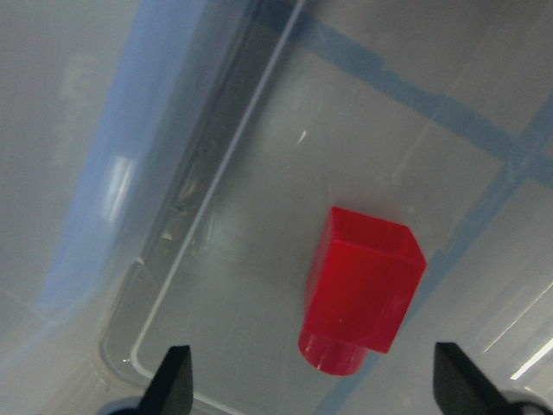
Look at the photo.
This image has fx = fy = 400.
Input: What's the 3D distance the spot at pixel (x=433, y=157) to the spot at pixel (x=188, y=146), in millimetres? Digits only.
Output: 92
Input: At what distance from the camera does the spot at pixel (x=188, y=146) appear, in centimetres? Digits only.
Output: 15.2
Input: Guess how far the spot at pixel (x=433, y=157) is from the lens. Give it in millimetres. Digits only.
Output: 149
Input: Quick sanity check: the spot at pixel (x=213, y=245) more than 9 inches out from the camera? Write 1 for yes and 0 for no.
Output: 0
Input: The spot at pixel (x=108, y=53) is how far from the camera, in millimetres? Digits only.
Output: 79
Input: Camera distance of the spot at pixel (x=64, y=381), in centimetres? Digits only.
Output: 19.8
